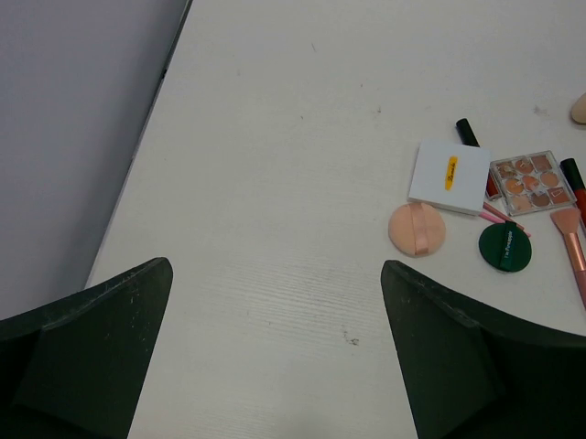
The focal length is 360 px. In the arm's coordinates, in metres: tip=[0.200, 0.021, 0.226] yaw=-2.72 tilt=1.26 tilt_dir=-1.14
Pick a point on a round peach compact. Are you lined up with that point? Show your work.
Round peach compact: at (416, 224)
Spot straight below the gripper: (296, 323)
Offset right in the picture ≈ 0.125 m
Offset up in the picture ≈ 0.097 m
Picture right, in the arm's axes = (cos(yaw), sin(yaw)) = (cos(-2.72), sin(-2.72)) = (-0.912, -0.409)
Picture up, in the arm's axes = (-sin(yaw), cos(yaw)) = (0.409, -0.912)
Move = offset right * picture right + offset up * picture up = 0.125 * (-0.912, -0.409) + 0.097 * (0.409, -0.912) = (-0.074, -0.140) m
Target = tip + move = (0.200, 0.021) + (-0.074, -0.140) = (0.126, -0.119) m
Length of the move = sqrt((-0.074)^2 + (-0.140)^2) = 0.158 m
Lined up (within 0.02 m)? 0.158 >= 0.02, so no
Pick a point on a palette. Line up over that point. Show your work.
Palette: at (532, 182)
Spot straight below the gripper: (296, 323)
Offset right in the picture ≈ 0.259 m
Offset up in the picture ≈ 0.147 m
Picture right, in the arm's axes = (cos(yaw), sin(yaw)) = (cos(-2.72), sin(-2.72)) = (-0.912, -0.409)
Picture up, in the arm's axes = (-sin(yaw), cos(yaw)) = (0.409, -0.912)
Move = offset right * picture right + offset up * picture up = 0.259 * (-0.912, -0.409) + 0.147 * (0.409, -0.912) = (-0.176, -0.240) m
Target = tip + move = (0.200, 0.021) + (-0.176, -0.240) = (0.024, -0.219) m
Length of the move = sqrt((-0.176)^2 + (-0.240)^2) = 0.298 m
Already lined up (within 0.02 m)? 0.298 >= 0.02, so no
